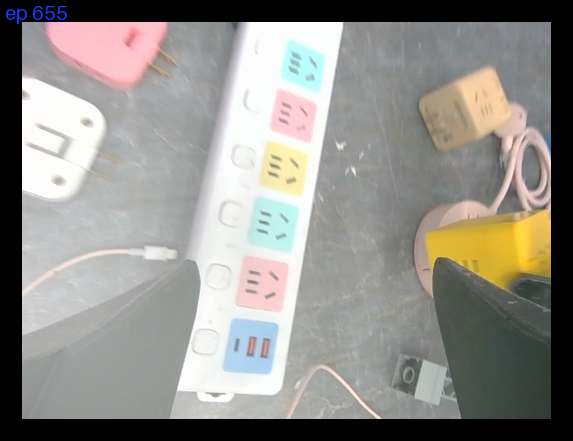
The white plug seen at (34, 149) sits 0.245 meters from the camera.
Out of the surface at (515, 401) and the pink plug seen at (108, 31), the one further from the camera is the pink plug seen at (108, 31).
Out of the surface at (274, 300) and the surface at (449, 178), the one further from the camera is the surface at (449, 178).
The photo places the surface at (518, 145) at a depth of 0.424 meters.
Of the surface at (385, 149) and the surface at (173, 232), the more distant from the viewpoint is the surface at (385, 149).
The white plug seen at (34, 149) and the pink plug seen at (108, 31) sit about 0.089 meters from each other.
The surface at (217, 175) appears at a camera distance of 0.274 meters.
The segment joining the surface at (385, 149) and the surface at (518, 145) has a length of 0.172 meters.
